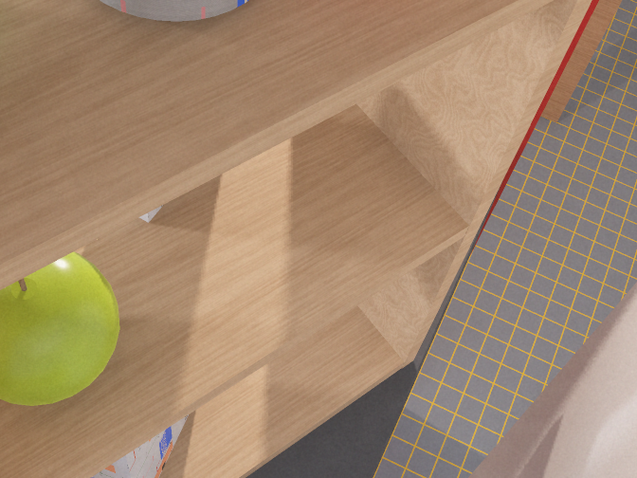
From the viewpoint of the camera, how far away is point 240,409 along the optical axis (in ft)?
2.19

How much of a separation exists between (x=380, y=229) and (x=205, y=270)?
10.5cm

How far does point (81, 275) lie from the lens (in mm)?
415

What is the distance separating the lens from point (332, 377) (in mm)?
690

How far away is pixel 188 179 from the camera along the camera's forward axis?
289 millimetres

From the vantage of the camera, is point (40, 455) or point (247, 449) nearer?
point (40, 455)

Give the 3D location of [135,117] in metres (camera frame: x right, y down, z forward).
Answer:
(-0.060, -0.040, 0.292)

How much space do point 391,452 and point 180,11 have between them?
4.566 ft

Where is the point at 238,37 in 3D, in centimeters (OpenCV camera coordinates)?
(-2.8, -7.1, 31.5)

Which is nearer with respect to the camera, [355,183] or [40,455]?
[40,455]

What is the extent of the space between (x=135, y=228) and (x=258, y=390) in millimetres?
219

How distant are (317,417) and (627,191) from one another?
4.922ft

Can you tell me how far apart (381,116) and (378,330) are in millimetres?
221

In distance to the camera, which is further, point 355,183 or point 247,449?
point 247,449

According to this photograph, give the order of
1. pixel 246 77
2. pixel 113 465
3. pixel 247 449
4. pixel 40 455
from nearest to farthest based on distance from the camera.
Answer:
pixel 246 77
pixel 40 455
pixel 113 465
pixel 247 449

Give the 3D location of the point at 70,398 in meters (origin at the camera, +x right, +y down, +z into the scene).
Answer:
(-0.124, 0.080, 0.450)

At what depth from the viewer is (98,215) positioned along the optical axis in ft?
0.89

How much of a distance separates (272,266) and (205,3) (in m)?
0.22

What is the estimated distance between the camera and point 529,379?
5.610 ft

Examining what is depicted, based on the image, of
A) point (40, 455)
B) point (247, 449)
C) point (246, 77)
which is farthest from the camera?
point (247, 449)

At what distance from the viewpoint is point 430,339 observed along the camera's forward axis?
731 millimetres

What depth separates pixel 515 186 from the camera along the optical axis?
195.1 centimetres

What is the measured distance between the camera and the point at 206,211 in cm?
51.6
